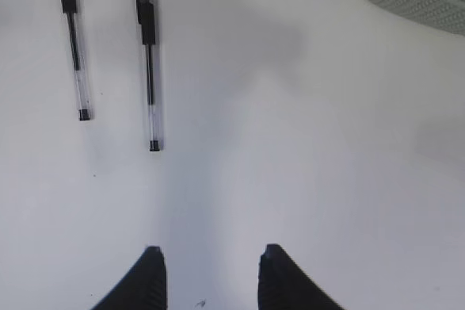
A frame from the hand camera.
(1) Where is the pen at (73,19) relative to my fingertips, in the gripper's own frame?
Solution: 10.1 cm to the left, 5.7 cm up and 23.2 cm forward
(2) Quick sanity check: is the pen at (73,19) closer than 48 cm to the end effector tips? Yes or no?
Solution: yes
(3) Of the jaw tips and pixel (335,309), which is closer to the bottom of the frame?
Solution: pixel (335,309)
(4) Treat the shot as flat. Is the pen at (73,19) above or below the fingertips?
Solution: above
